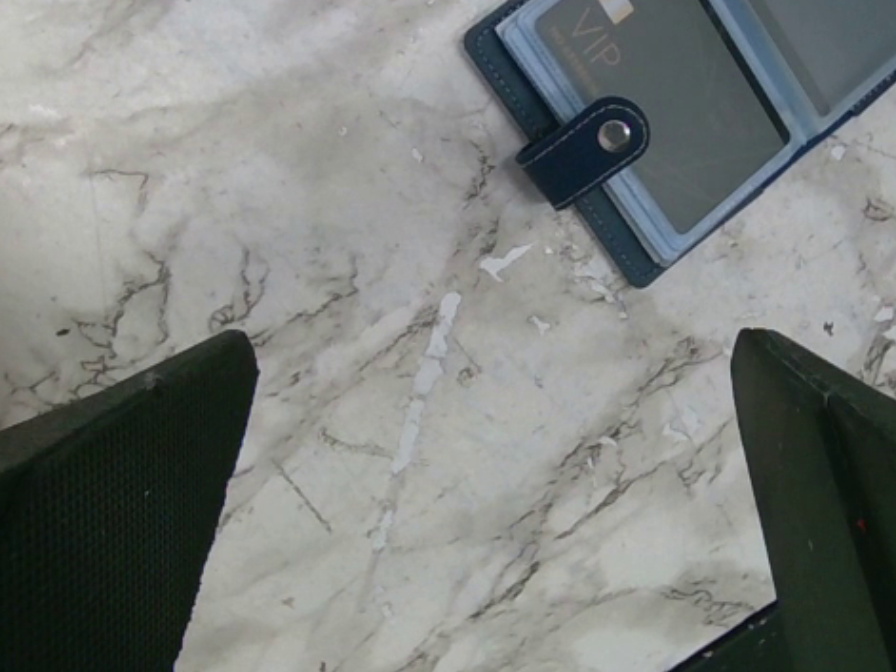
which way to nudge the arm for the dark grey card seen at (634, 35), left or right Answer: Pretty sure it's right.
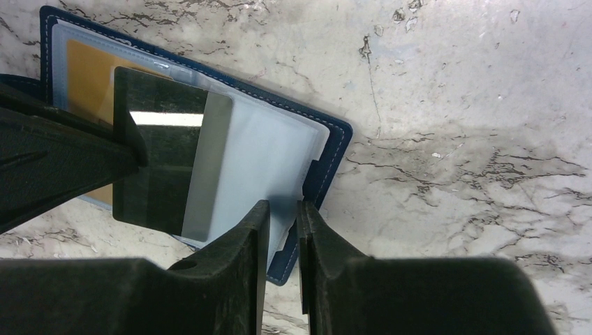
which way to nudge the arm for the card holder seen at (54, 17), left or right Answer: Pretty sure it's left.
